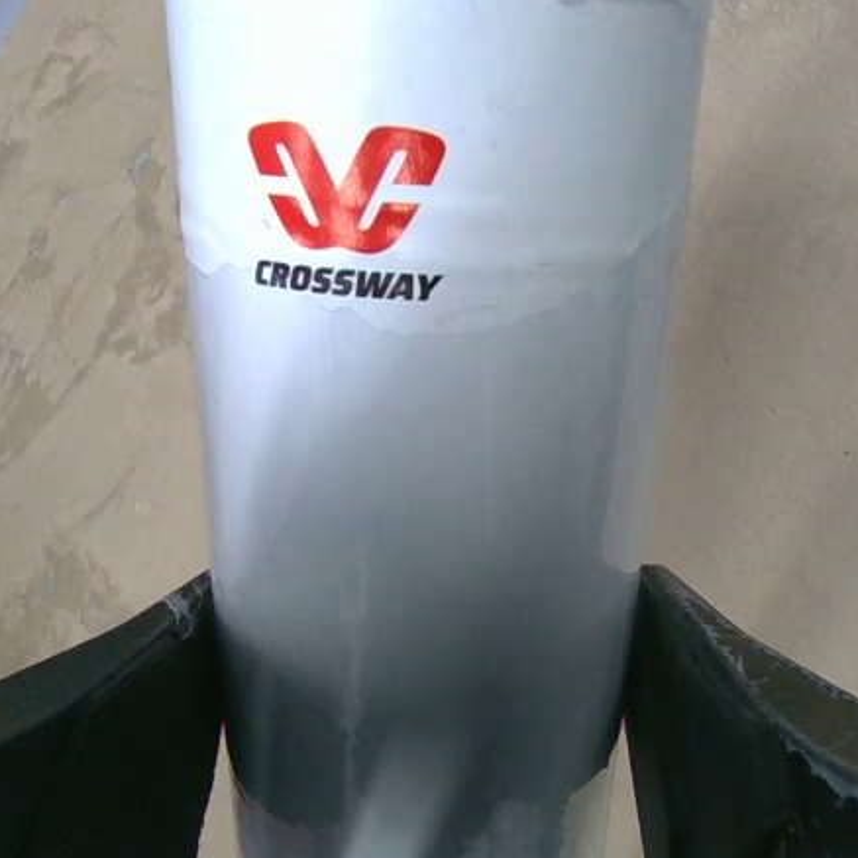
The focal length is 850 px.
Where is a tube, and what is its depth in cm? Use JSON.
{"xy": [436, 112], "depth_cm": 8.2}
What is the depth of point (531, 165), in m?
0.09
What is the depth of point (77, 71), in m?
0.43
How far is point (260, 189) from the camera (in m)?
0.09
